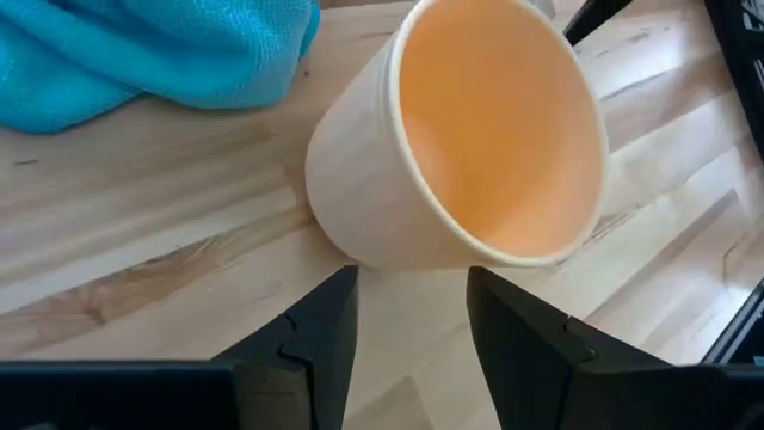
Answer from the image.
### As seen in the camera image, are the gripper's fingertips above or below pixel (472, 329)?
above

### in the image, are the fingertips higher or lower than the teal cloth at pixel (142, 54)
lower

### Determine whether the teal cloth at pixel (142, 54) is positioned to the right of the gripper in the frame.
no

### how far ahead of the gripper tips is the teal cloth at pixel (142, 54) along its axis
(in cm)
4.5

